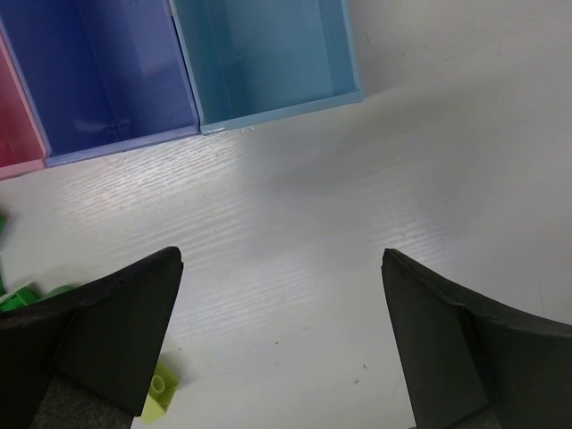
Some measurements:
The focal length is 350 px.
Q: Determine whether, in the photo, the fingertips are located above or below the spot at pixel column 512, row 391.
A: above
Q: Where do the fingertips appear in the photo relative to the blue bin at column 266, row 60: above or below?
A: below
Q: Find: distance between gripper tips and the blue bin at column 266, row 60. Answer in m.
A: 0.131
